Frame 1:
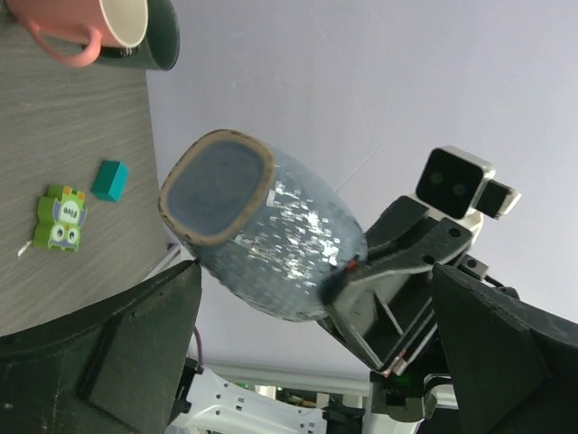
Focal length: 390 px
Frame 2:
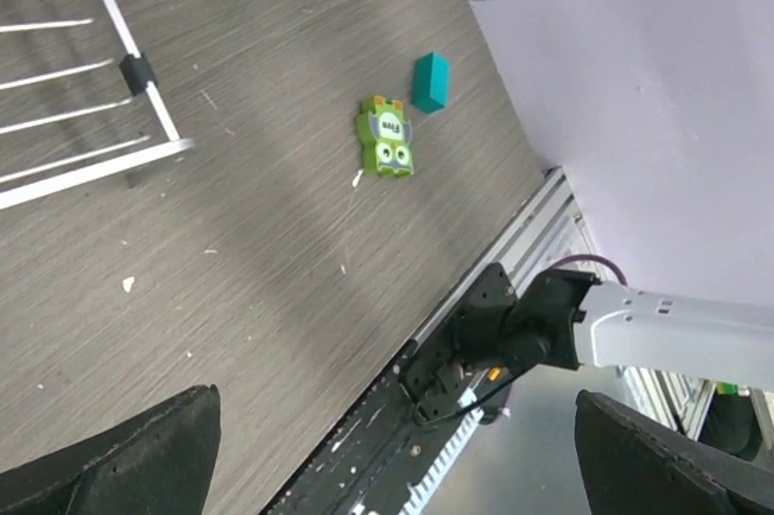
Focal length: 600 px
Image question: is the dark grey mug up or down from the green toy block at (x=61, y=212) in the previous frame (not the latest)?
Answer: up
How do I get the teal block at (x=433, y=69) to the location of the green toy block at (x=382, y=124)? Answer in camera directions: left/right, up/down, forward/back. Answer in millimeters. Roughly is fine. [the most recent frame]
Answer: left: 48 millimeters, then down: 72 millimeters, then back: 49 millimeters
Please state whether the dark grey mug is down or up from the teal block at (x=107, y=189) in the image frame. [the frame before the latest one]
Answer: up
